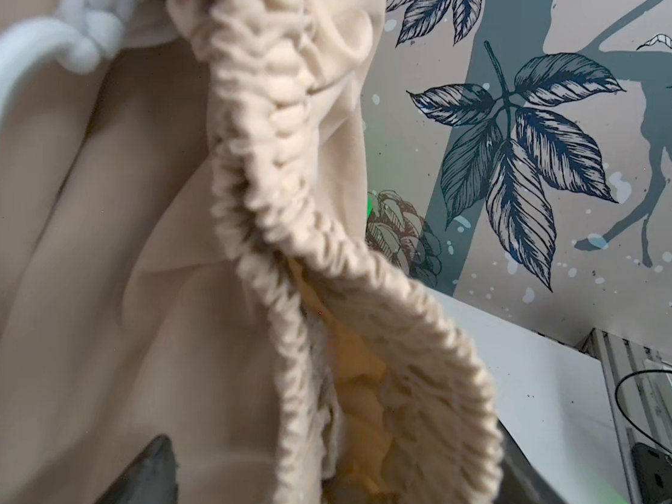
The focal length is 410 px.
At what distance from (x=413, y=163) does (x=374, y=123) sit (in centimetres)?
9.2

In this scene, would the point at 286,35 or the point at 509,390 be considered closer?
the point at 286,35

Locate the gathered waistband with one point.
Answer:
(312, 214)

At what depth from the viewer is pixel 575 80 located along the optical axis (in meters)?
0.549

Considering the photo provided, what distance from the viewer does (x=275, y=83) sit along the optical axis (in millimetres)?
69

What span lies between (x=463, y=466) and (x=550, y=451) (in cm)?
47.1

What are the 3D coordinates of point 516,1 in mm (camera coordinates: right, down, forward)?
(243, -318, 534)

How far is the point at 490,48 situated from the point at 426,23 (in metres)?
0.099

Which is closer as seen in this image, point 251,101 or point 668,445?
point 251,101

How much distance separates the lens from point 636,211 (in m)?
0.591

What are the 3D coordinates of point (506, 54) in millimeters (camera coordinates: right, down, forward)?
(241, -263, 565)

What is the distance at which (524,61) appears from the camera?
0.561 meters

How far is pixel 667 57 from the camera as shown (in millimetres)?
503

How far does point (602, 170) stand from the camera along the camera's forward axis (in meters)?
0.584

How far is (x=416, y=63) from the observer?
0.616m

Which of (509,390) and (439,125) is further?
(439,125)

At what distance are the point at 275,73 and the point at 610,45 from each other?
0.620 meters

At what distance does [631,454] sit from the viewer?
1.600 ft
